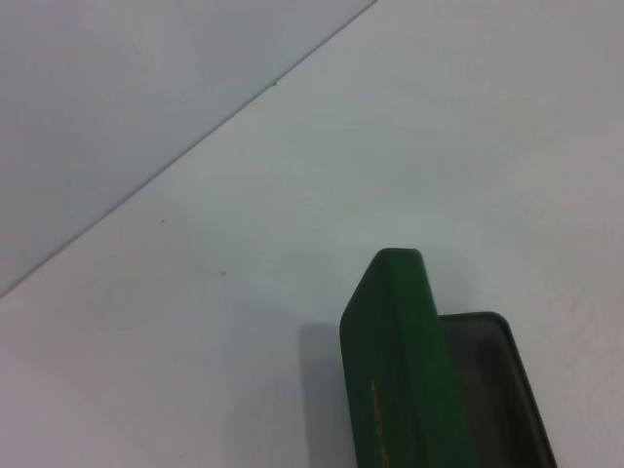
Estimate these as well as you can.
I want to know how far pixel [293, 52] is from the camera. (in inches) 16
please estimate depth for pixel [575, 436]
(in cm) 26
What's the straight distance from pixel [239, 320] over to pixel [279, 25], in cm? 19
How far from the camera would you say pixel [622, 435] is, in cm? 26
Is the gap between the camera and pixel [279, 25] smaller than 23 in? yep
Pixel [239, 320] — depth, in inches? 12
